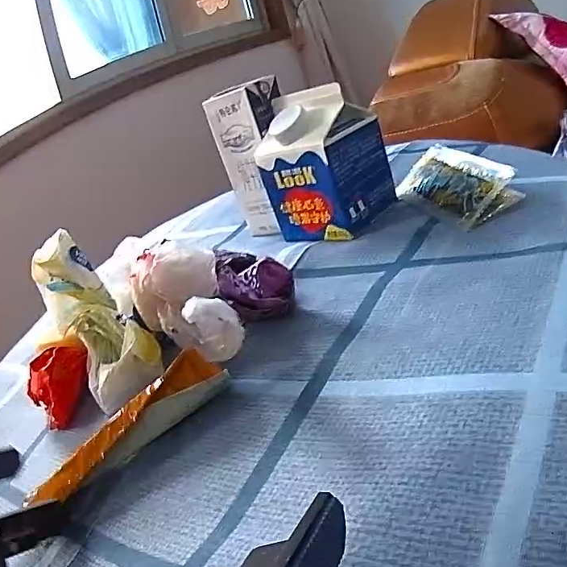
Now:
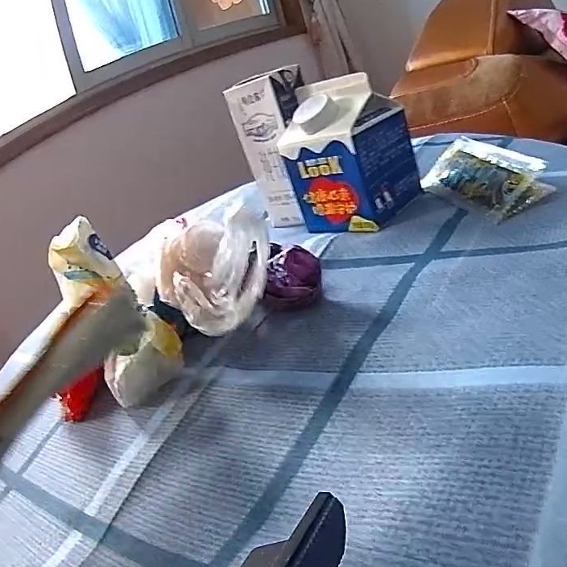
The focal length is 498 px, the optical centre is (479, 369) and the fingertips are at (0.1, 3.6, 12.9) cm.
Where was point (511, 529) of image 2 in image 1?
[465, 532]
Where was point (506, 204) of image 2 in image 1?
[476, 213]
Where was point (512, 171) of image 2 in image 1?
[482, 180]
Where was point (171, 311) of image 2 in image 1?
[149, 321]
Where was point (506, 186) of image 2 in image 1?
[476, 194]
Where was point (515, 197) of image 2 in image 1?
[485, 205]
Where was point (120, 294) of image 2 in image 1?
[101, 304]
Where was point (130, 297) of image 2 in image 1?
[110, 307]
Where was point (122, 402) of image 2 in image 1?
[106, 408]
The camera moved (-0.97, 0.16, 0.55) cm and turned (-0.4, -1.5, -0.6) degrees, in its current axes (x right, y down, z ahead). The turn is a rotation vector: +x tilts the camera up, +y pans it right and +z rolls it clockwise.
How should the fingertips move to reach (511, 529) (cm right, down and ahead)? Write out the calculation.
Match in image 1: (465, 532)
Lens distortion: small
Without the rotation = (465, 532) rotated by (0.4, 1.5, 0.6) degrees = (476, 528)
Parallax in x = 476 - 511 = -35 px
Pixels from centre = 476 - 479 = -3 px
Depth = (focal length * move right - pixels from centre * move ahead) / parallax = (498 * (-0.97) - (-3) * 0.55) / (-35) = (-483.06 - (-1.65)) / (-35) = -481.41 / (-35) = 13.8 cm
Right of the camera: about 0.9 cm
Down from the camera: about 4.6 cm
From the fingertips = (right, down, depth) - fingertips = (0.9, 4.6, 13.8) - (0.1, 3.6, 12.9) = (0.8, 1.0, 0.9) cm
Between the fingers? maybe
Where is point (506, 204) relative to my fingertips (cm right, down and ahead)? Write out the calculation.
Match in image 1: (476, 213)
Lens distortion: too large to triangulate
Depth: about 30.3 cm
Right of the camera: about 1.8 cm
Down from the camera: about -10.4 cm
From the fingertips = (right, down, depth) - fingertips = (1.8, -10.4, 30.3) - (0.1, 3.6, 12.9) = (1.7, -14.0, 17.4) cm
Between the fingers? no
